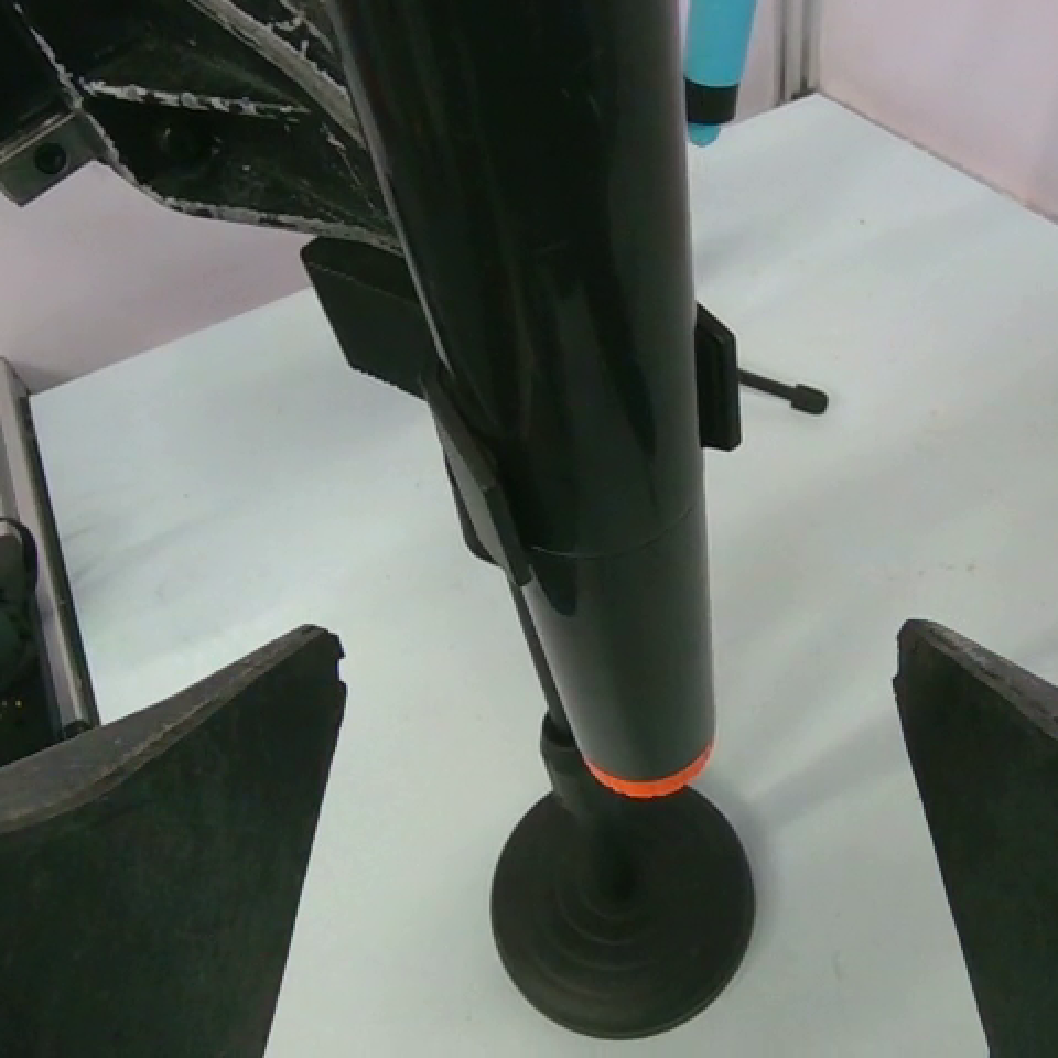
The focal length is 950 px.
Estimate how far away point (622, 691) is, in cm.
18.0
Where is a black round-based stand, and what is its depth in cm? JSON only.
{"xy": [622, 898], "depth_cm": 39.1}
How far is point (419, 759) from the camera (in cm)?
45.5
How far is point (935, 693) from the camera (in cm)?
13.3
